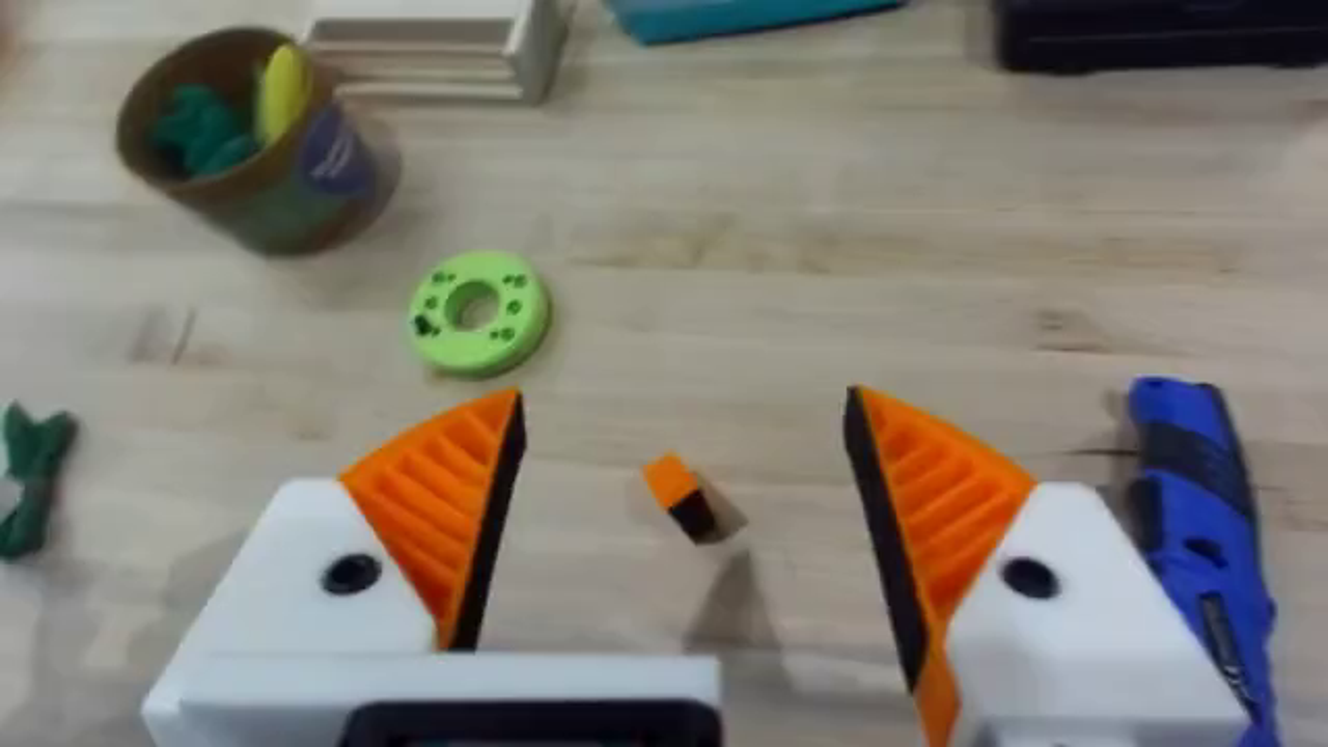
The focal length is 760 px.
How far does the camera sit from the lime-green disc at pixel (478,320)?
~50.1 cm

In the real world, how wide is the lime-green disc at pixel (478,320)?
~9.1 cm

